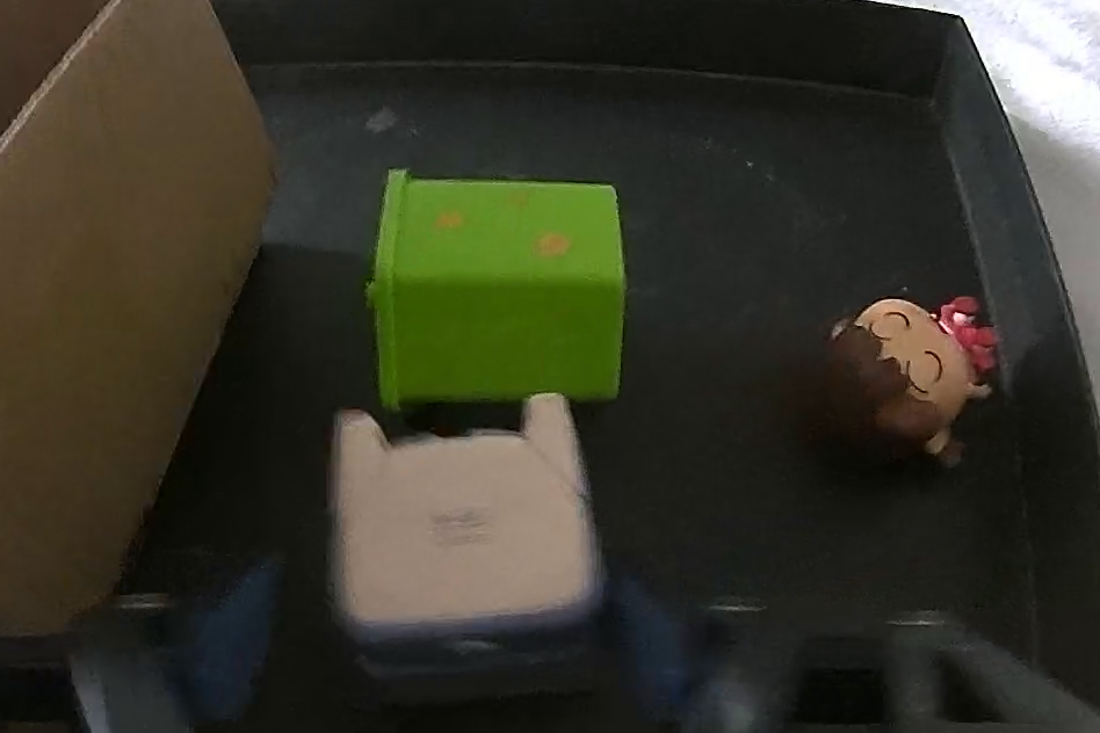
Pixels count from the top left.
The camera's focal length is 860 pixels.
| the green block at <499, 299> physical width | 0.05 m |
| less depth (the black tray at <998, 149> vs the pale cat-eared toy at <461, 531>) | the pale cat-eared toy |
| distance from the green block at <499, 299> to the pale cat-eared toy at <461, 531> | 0.04 m |
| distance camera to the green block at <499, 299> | 0.15 m |
